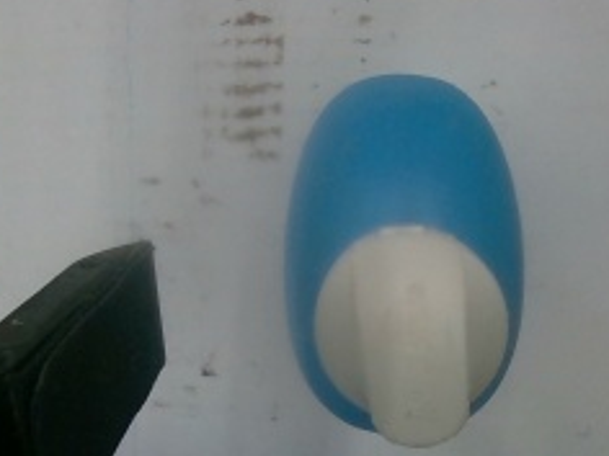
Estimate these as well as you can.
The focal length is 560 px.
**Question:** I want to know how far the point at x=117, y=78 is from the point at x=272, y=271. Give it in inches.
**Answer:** Around 4.9 in.

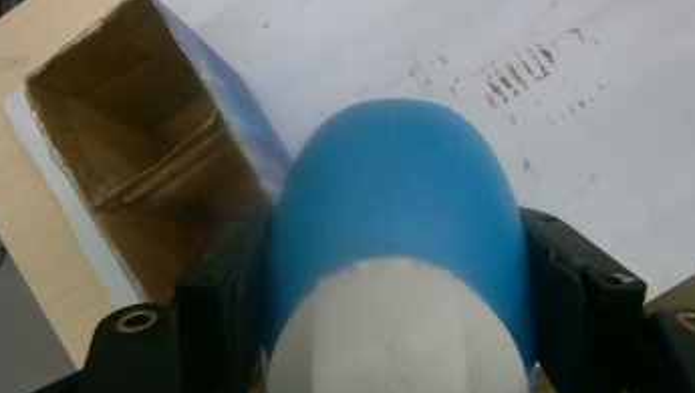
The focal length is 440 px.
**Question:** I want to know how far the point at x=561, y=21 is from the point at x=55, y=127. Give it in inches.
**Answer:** Around 16.6 in.

